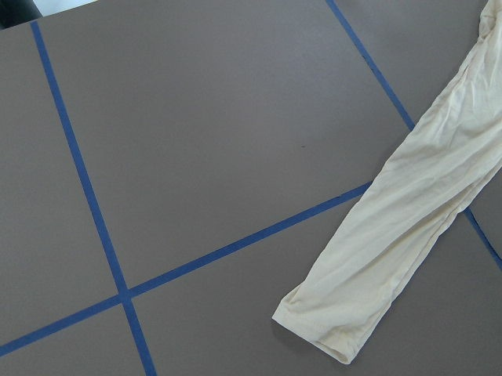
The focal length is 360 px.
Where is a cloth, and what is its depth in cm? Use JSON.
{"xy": [447, 160], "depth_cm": 45.1}
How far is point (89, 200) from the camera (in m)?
0.42
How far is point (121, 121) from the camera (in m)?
0.46
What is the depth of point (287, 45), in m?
0.50
